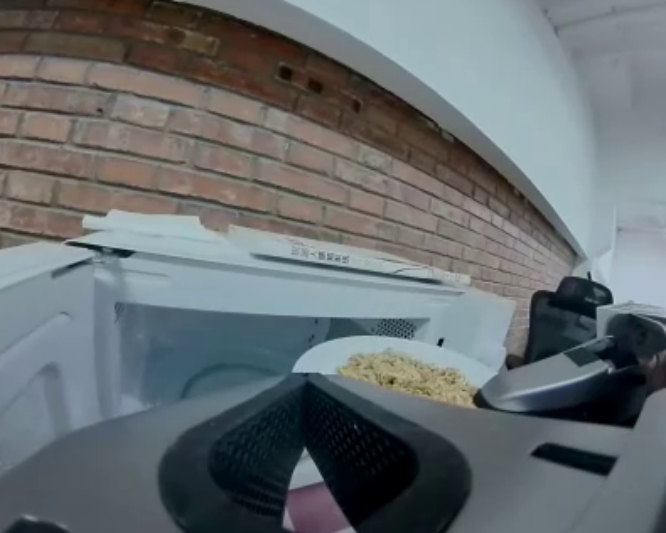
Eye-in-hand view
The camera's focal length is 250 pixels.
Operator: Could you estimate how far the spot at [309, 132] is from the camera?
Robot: ~52.2 cm.
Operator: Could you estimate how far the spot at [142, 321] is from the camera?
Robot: ~31.5 cm.
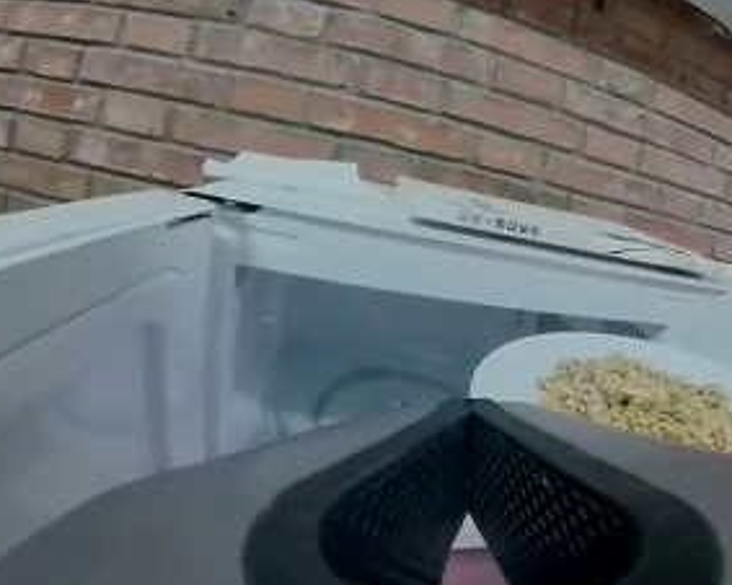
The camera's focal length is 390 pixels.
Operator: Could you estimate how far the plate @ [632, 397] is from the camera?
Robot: ~13.5 cm.
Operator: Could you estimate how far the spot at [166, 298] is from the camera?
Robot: ~16.0 cm.
